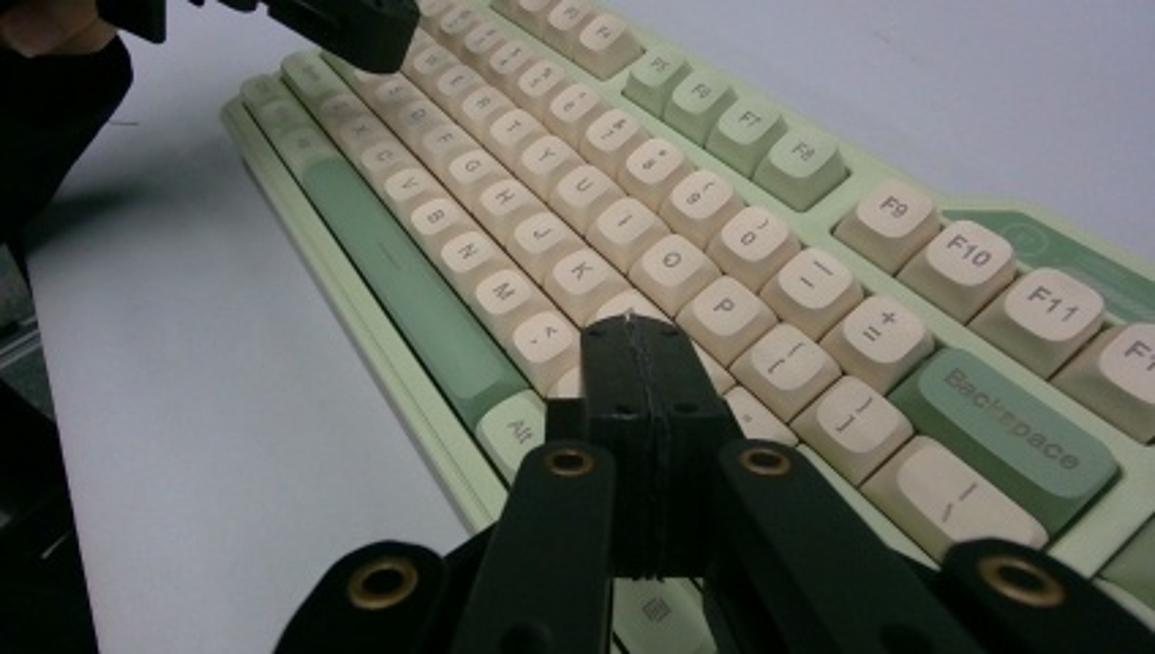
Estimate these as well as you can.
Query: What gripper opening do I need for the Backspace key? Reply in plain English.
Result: The real-world width of the Backspace key is close to 1.8cm.
